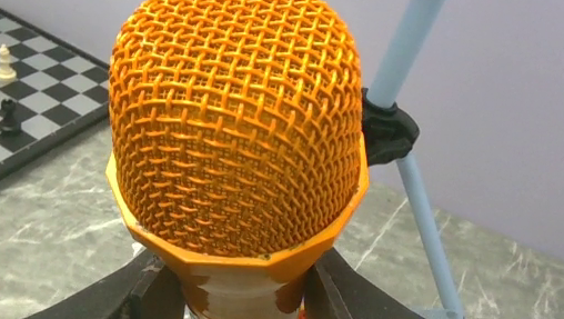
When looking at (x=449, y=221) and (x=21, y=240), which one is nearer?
(x=21, y=240)

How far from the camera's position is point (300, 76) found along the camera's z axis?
0.249 ft

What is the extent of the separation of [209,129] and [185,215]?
0.017 m

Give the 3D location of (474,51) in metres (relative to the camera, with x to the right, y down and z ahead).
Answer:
(0.229, -0.128, 0.588)

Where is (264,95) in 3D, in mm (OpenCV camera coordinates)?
(-3, -10, 74)

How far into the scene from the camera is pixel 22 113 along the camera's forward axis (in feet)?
1.870

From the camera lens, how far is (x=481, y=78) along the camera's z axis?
60.0cm

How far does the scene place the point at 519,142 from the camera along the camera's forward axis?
627 mm

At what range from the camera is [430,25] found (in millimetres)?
292

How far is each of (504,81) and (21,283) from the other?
0.572 metres

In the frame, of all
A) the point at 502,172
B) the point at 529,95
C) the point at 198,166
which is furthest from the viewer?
the point at 502,172

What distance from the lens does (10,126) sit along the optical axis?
21.17 inches

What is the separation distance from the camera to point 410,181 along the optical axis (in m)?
0.344

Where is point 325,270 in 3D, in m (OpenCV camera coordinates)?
(0.009, 0.024, 0.105)

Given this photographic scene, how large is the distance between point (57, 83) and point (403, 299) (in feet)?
1.703

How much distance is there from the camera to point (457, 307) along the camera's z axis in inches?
15.09

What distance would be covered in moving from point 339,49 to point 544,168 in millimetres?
642

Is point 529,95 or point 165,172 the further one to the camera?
point 529,95

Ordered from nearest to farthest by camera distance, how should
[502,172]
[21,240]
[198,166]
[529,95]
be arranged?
1. [198,166]
2. [21,240]
3. [529,95]
4. [502,172]

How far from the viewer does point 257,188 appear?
0.079 metres

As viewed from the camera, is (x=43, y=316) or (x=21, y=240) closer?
(x=43, y=316)
